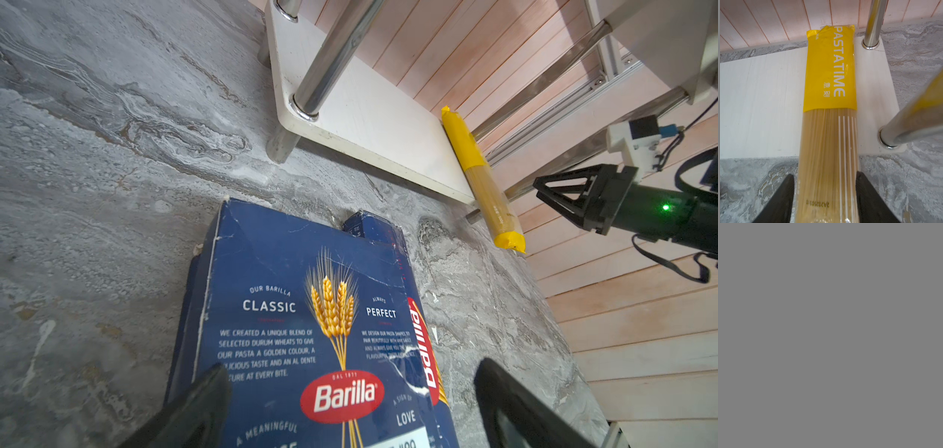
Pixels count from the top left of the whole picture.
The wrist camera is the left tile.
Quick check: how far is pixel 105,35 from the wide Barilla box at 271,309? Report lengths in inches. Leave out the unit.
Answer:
10.8
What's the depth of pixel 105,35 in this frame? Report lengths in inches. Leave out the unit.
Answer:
8.5
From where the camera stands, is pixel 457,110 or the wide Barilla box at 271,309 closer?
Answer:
wide Barilla box at 271,309
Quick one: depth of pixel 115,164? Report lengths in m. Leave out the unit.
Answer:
0.177
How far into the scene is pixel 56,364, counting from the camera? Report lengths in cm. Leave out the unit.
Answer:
12.2
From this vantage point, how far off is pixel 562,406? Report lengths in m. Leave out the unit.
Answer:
0.450
